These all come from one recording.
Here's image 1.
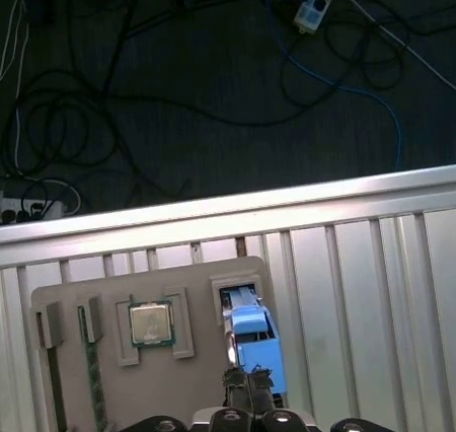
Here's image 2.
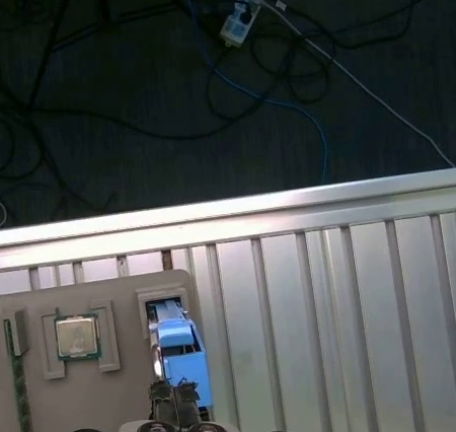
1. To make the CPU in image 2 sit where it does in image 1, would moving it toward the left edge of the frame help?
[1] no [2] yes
1
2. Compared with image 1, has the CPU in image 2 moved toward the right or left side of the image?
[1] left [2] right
1
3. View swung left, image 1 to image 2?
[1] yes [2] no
2
